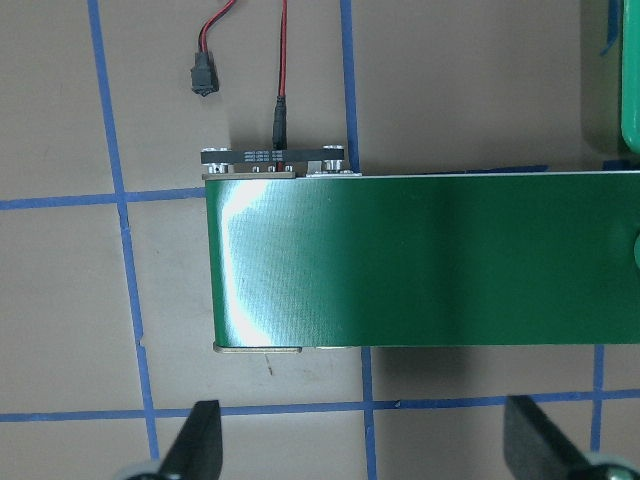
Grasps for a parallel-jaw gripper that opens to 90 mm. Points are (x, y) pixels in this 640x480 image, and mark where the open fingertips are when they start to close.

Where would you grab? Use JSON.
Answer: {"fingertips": [[183, 78], [224, 69]]}

